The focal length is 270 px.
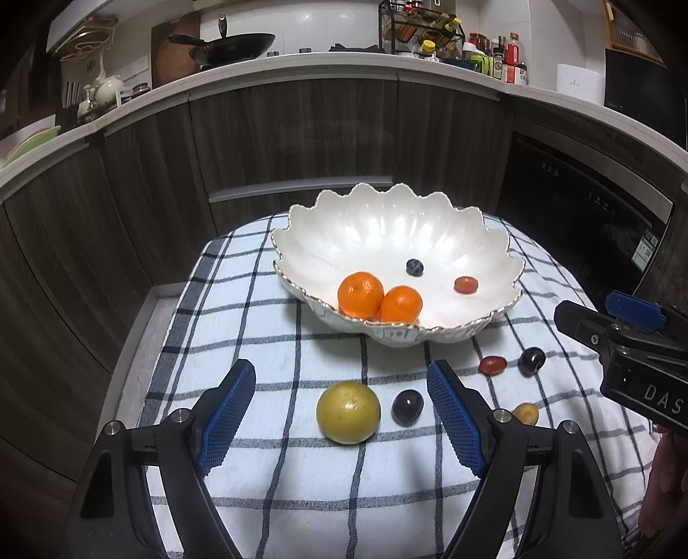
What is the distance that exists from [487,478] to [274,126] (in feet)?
2.582

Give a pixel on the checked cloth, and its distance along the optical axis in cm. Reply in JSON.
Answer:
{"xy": [300, 473], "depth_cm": 16.0}

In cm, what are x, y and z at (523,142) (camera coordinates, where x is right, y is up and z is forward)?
(56.3, 46.0, 56.9)

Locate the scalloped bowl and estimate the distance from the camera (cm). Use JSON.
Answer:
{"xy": [494, 257], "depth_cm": 28.6}

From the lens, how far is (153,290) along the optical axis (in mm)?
928

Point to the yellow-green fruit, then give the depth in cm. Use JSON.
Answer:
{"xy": [348, 411], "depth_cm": 16.2}

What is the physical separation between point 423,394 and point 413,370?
2.6 centimetres

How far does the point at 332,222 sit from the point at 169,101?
660 millimetres

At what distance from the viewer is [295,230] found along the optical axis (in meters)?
0.315

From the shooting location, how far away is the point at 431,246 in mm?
358

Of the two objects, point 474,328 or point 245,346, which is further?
point 245,346

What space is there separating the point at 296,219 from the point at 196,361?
20.4 centimetres

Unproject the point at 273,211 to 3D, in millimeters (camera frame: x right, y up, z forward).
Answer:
(-211, 255, 789)

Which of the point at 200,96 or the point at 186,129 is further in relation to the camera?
the point at 186,129

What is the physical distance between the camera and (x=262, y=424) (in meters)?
0.189

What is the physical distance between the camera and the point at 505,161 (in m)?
0.682

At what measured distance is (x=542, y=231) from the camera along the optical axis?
1.950ft

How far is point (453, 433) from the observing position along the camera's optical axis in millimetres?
81

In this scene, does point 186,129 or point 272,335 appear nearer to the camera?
point 272,335

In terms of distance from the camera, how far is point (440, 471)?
0.156 meters
